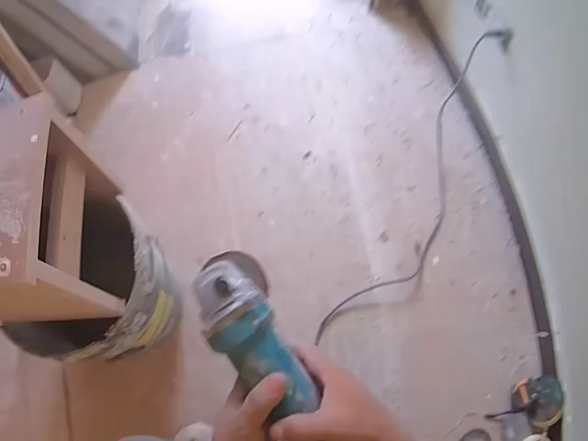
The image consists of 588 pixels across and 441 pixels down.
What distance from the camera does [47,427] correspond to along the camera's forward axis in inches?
30.39

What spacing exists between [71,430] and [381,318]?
2.474 feet

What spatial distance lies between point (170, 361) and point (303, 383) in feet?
1.603

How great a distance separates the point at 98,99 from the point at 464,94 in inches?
41.08

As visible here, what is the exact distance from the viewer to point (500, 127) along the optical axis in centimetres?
89.8

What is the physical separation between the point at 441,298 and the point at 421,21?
2.793ft

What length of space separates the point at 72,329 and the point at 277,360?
63.5cm

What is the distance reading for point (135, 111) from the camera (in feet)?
3.517

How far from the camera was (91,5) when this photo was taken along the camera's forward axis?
1.040 metres

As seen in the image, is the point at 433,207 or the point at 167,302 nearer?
the point at 167,302

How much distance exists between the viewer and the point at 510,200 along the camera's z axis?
922 millimetres

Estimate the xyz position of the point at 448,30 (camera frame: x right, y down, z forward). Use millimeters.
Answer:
(454, -503, 990)

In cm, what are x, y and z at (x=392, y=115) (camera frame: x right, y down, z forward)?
(26.8, -26.9, 104.0)

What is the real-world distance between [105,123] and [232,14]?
21.95 inches

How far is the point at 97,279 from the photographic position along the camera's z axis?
541 millimetres

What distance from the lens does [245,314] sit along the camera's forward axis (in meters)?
0.367

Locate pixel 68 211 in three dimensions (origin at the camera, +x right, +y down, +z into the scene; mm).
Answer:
(-280, -11, 459)

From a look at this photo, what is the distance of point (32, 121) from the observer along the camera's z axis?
0.376 metres

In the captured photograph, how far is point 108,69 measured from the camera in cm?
109.0
